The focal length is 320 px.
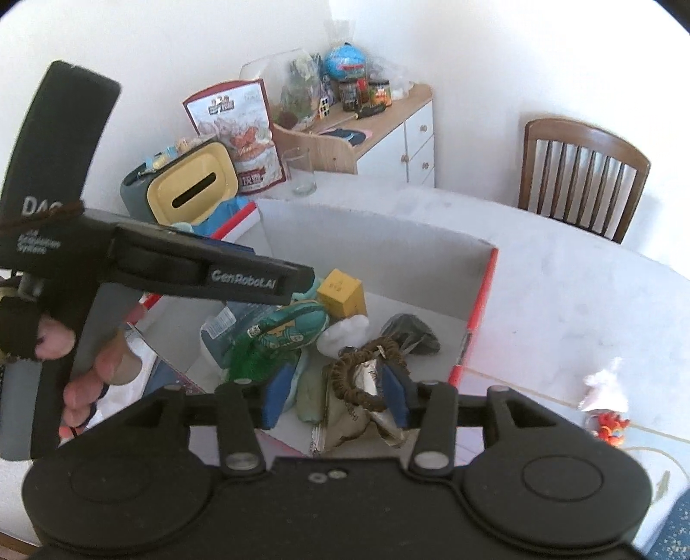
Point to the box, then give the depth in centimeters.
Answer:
(367, 245), 32.9 centimeters

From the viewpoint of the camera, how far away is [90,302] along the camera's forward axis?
0.328ft

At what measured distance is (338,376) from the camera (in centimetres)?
25.3

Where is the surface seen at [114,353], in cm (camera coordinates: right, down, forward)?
(-11.1, 2.9, 13.1)

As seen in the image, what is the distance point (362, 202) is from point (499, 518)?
0.517m

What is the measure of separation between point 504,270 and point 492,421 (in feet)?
1.136

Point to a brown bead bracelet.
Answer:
[367, 374]

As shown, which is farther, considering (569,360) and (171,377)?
(171,377)

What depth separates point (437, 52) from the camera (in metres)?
0.792

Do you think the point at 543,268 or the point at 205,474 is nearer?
the point at 205,474

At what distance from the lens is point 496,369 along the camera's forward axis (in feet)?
0.933

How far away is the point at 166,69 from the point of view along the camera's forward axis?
1.628 feet

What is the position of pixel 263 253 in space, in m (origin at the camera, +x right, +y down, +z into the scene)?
(-0.096, -0.053, 0.407)

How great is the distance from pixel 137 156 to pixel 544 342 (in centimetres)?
76.5

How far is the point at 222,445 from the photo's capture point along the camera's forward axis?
0.060m

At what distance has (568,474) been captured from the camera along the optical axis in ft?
0.142

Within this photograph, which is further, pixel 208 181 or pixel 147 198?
pixel 208 181

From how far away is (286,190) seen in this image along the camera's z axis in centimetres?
59.7
